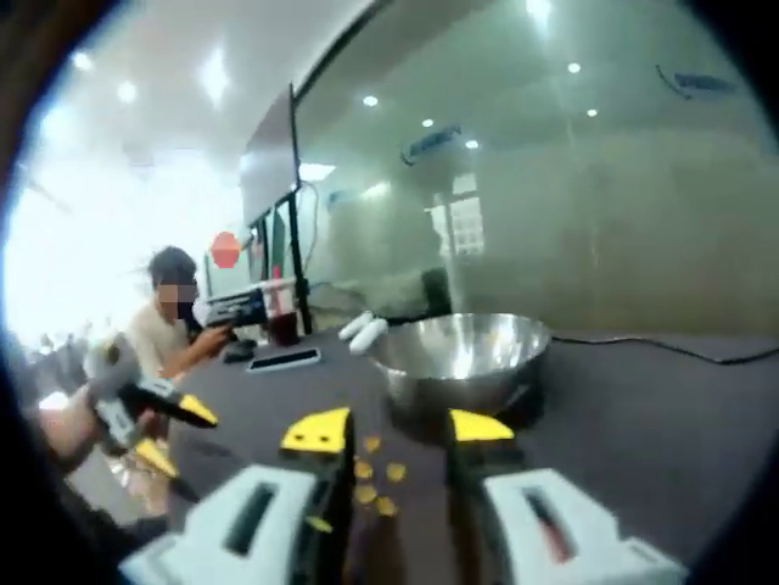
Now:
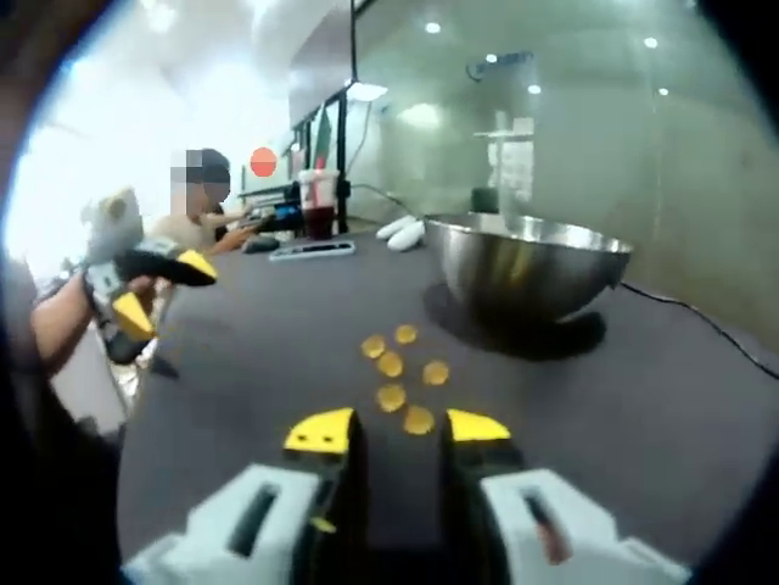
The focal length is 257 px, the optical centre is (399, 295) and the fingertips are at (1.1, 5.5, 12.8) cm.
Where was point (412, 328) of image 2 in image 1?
[375, 438]
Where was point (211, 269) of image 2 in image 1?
[211, 416]
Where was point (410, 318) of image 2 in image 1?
[375, 426]
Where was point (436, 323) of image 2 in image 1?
[398, 426]
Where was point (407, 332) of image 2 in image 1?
[373, 439]
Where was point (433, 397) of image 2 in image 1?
[396, 492]
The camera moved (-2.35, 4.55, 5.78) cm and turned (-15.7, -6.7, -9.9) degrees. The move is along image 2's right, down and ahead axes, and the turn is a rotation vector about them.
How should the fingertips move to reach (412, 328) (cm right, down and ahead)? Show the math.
Match in image 1: (375, 438)
Lens distortion: too large to triangulate
Estimated depth ~ 20.3 cm
Right of the camera = (x - centre x) * depth / focal length = (412 - 399) * 20.3 / 257 = 1.0 cm
Down from the camera = (y - centre y) * depth / focal length = (328 - 295) * 20.3 / 257 = 2.6 cm
From the fingertips = (right, down, depth) - fingertips = (1.0, 2.6, 20.3) - (1.1, 5.5, 12.8) = (-0.1, -2.9, 7.5) cm
Between the fingers? no
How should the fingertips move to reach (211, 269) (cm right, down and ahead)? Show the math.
Match in image 1: (211, 416)
Lens distortion: too large to triangulate
Estimated depth ~ 17.6 cm
Right of the camera ~ -16.1 cm
Down from the camera ~ -2.2 cm
From the fingertips = (right, down, depth) - fingertips = (-16.1, -2.2, 17.6) - (1.1, 5.5, 12.8) = (-17.2, -7.7, 4.8) cm
Between the fingers? no
